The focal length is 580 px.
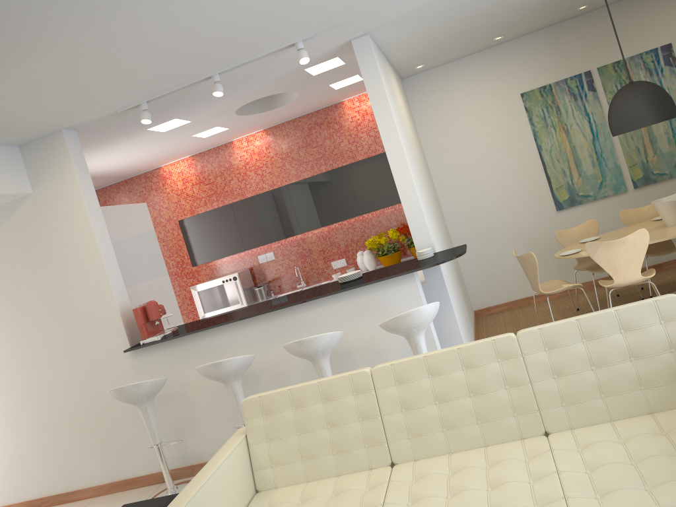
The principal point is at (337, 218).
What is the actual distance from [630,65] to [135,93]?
553cm

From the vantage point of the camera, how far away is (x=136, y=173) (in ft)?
27.1

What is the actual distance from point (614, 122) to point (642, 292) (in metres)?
1.97

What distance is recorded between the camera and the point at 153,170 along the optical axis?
832 centimetres

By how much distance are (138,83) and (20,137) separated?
1.28 m

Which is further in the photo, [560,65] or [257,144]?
[257,144]

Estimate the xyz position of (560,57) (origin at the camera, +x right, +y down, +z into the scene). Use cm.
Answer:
(267, -194, 701)

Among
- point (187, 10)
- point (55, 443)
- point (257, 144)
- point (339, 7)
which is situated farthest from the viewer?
point (257, 144)

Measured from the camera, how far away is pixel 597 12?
6.89m

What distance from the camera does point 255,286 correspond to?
779 cm

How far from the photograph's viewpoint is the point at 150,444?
200 inches

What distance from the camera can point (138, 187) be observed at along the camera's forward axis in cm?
839

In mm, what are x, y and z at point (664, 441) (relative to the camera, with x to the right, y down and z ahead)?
(1376, 937, 2463)

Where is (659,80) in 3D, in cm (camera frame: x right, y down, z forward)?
(372, -160, 678)

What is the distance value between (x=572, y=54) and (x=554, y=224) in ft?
6.70

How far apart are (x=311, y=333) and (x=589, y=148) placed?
4.34 m

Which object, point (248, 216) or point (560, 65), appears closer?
point (560, 65)

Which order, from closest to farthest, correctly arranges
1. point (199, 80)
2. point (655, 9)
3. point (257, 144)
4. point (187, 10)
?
point (187, 10), point (199, 80), point (655, 9), point (257, 144)

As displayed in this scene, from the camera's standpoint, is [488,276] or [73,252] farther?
[488,276]

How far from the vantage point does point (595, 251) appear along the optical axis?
5084 millimetres

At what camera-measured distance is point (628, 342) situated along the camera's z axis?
9.18 ft

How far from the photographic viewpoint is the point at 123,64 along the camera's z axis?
4.01 m

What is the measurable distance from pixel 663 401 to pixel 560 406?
45cm
